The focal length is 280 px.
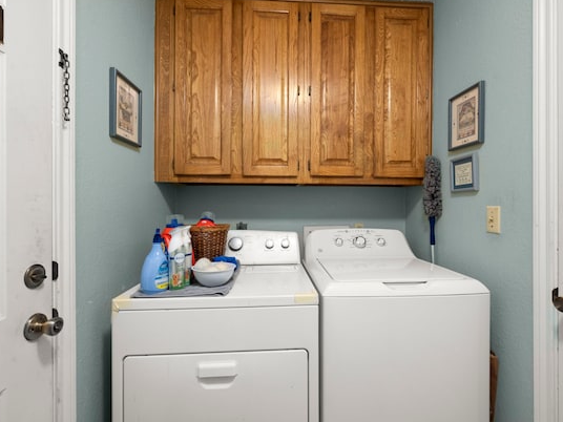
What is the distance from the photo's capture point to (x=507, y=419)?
112cm

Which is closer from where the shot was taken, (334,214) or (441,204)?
(441,204)

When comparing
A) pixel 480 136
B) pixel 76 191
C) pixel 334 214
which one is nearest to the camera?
pixel 76 191

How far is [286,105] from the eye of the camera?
62.9 inches

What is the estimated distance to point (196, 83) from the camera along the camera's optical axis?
61.4 inches

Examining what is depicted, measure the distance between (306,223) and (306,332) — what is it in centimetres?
100

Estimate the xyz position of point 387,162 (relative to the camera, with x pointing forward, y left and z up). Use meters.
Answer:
(1.65, -0.62, 0.29)

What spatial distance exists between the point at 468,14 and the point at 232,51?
1190 mm

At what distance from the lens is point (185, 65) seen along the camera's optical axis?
5.10ft

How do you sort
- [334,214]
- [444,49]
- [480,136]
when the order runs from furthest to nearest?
[334,214] → [444,49] → [480,136]

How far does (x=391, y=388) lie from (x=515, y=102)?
118 centimetres

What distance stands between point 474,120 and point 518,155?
0.30m

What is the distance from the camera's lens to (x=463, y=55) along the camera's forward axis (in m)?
1.36

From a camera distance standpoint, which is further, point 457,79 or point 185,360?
point 457,79

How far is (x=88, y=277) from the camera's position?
1026 millimetres

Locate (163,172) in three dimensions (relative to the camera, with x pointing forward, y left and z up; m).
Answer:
(1.59, 0.66, 0.21)

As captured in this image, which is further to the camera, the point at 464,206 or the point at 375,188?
the point at 375,188

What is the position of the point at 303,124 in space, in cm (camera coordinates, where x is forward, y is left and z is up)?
(161, -12, 49)

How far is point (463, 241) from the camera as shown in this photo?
54.2 inches

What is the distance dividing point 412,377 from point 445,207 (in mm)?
892

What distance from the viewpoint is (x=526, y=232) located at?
40.1 inches

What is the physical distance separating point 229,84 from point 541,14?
1.33 metres

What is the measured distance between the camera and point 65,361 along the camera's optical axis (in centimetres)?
90
